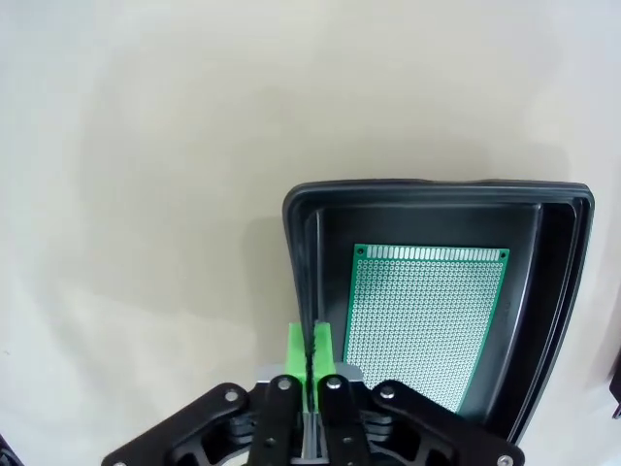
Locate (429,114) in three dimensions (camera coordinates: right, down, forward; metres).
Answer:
(0.051, -0.053, 0.138)

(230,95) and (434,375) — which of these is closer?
(230,95)

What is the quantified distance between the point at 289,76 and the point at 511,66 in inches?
4.08

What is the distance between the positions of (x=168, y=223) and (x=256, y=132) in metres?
0.06

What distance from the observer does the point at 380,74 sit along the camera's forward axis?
13.2 centimetres

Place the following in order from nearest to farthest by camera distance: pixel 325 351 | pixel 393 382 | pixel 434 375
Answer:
pixel 393 382 < pixel 325 351 < pixel 434 375

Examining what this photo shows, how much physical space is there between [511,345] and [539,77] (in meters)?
0.14

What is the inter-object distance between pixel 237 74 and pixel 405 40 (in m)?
0.07

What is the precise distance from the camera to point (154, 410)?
189 millimetres

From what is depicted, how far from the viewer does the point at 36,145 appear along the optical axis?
0.13m

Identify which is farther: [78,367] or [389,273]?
[78,367]

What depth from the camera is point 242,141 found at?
0.459ft

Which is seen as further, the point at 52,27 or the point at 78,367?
the point at 78,367

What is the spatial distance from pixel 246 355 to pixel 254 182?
0.298ft

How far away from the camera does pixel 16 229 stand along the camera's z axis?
14.7cm

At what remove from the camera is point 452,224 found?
0.14 metres

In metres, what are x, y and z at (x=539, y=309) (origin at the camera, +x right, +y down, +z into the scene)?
(0.118, 0.037, 0.151)

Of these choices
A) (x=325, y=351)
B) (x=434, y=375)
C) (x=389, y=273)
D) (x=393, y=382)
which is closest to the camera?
(x=393, y=382)

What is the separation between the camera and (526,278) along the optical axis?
0.520 feet

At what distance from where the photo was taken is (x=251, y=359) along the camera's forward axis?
0.18 metres

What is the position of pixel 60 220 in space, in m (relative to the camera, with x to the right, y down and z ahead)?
(-0.128, -0.009, 0.147)

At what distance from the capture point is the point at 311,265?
14.9cm

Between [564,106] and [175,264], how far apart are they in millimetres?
211
